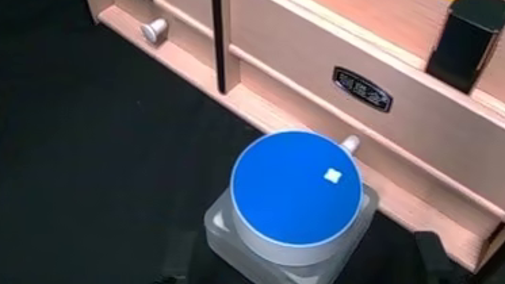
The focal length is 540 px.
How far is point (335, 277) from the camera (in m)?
0.228
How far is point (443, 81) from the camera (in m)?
0.211
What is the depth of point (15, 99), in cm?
30.6
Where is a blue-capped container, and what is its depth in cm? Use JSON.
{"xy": [297, 208], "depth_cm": 20.9}
